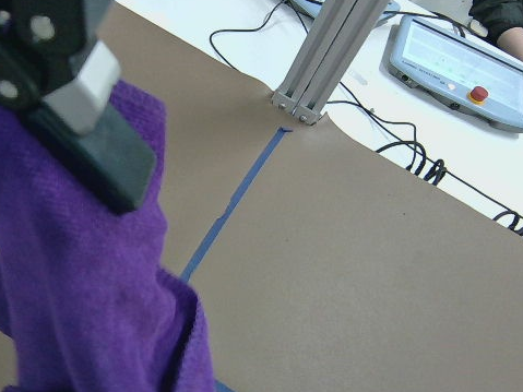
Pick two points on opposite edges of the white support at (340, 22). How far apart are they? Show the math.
Real span: about 5.9 cm
Edges: (321, 10), (366, 38)
Apparent span = sqrt((366 - 321)^2 + (38 - 10)^2) = 53 px
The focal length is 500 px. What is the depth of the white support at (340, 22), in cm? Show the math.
Distance = focal length * real span / apparent span = 500 * 5.9 / 53 = 55.7 cm
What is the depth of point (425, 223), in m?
0.63
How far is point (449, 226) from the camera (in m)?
0.64
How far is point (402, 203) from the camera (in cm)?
64.3
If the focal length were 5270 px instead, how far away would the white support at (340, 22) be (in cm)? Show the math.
Distance = focal length * real span / apparent span = 5270 * 5.9 / 53 = 586.7 cm
